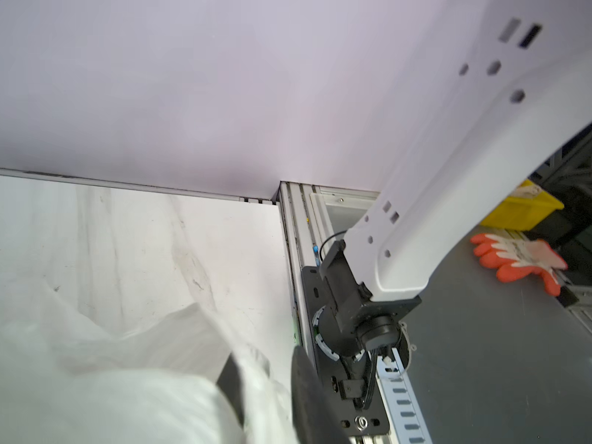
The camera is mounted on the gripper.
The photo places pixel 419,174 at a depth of 7 inches.
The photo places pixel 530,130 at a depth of 6 inches.
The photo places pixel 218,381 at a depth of 3 inches.
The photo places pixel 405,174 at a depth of 7 inches.
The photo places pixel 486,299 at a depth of 19 inches.
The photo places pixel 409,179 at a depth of 7 inches.
